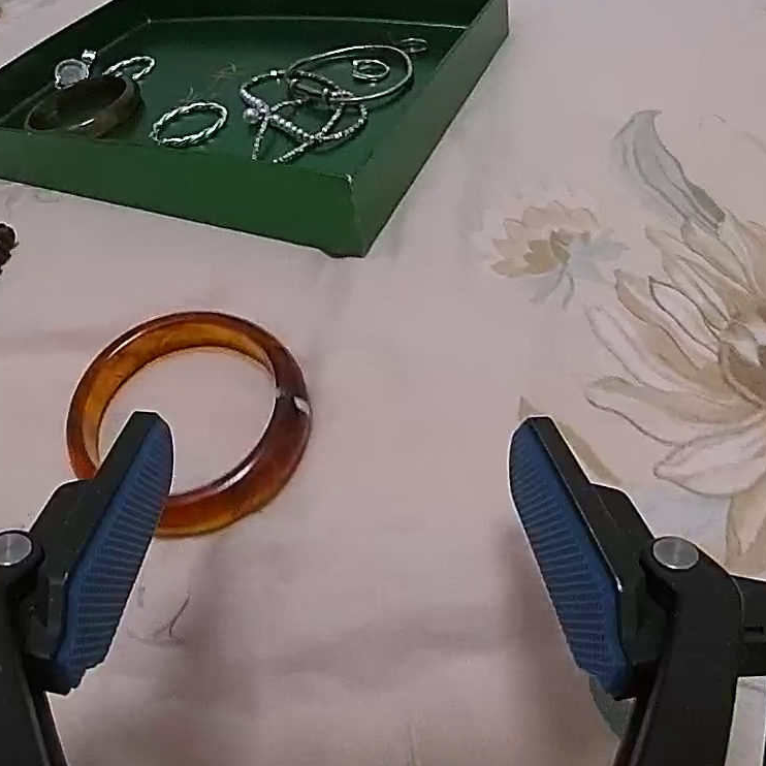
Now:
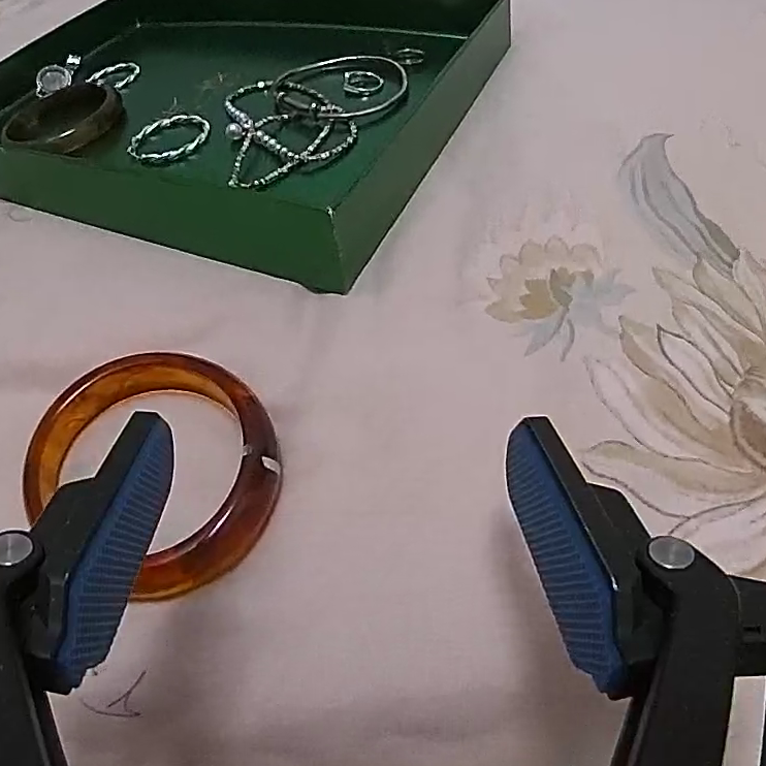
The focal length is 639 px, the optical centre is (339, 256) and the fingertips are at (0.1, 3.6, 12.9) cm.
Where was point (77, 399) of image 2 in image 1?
[116, 357]
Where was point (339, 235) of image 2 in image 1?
[356, 201]
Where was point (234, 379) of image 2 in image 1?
[265, 332]
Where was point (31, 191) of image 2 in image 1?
[55, 175]
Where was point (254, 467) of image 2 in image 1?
[286, 408]
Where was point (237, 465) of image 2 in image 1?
[270, 409]
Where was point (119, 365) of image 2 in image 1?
[155, 325]
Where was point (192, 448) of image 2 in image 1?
[226, 397]
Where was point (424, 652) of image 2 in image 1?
[446, 574]
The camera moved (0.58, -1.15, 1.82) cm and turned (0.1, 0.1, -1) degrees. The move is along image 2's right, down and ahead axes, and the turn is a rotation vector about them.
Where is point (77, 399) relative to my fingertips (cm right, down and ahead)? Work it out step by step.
Match in image 1: (116, 357)
Lens distortion: too large to triangulate
Estimated depth ≈ 18.0 cm
Right of the camera ≈ -8.0 cm
Down from the camera ≈ 4.3 cm
From the fingertips = (right, down, depth) - fingertips = (-8.0, 4.3, 18.0) - (0.1, 3.6, 12.9) = (-8.1, 0.7, 5.1) cm
Is that point where the fingertips would close? no
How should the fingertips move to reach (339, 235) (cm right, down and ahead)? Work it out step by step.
Match in image 1: (356, 201)
Lens distortion: small
Corrected for the turn = (356, 201) rotated by (-0.1, -0.1, 1) degrees = (356, 202)
Disparity in y = 202 - 235 = -33 px
Pixels from centre = 202 - 256 = -54 px
Depth = (focal length · move down - pixels from centre · move ahead) / disparity = (639 · (-1.15) - (-54) · 1.82) / (-33) = (-734.85 - (-98.28)) / (-33) = -636.57 / (-33) = 19.3 cm
Right of the camera = (x - centre x) · depth / focal length = (339 - 339) · 19.3 / 639 = 0.0 cm
Down from the camera = (y - centre y) · depth / focal length = (235 - 256) · 19.3 / 639 = -0.6 cm
From the fingertips = (right, down, depth) - fingertips = (0.0, -0.6, 19.3) - (0.1, 3.6, 12.9) = (-0.1, -4.2, 6.4) cm
Is that point where the fingertips would close? no
